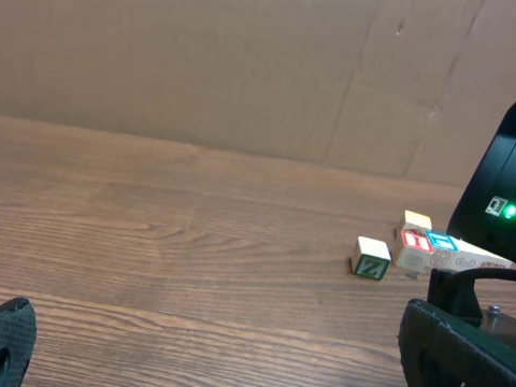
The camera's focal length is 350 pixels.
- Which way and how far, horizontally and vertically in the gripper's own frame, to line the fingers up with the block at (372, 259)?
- right 6.6 inches, down 5.8 inches
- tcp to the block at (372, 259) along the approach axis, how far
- around 8.9 inches
